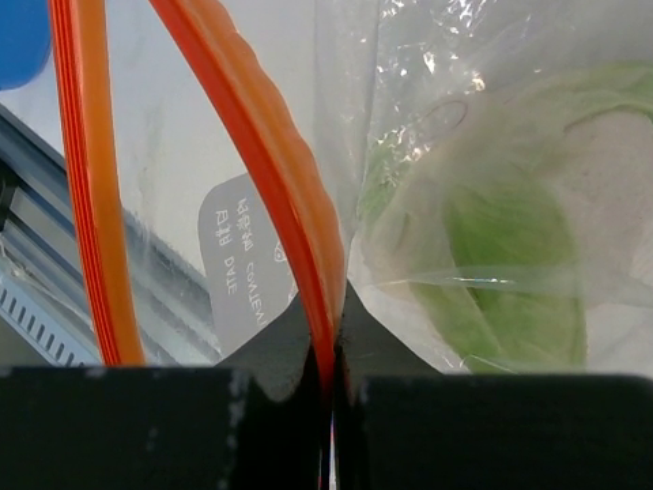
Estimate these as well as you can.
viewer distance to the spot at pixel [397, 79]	26.5 cm.
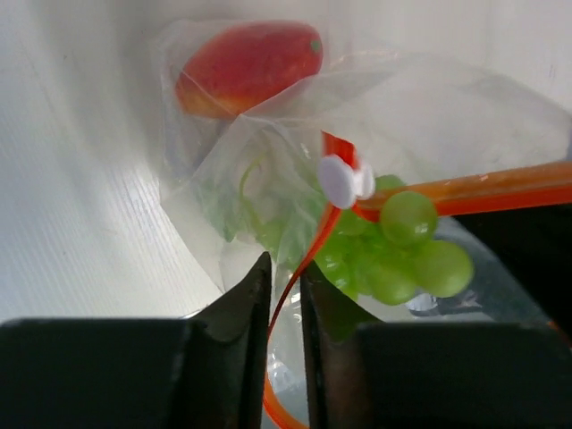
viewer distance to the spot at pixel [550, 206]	12.0 cm.
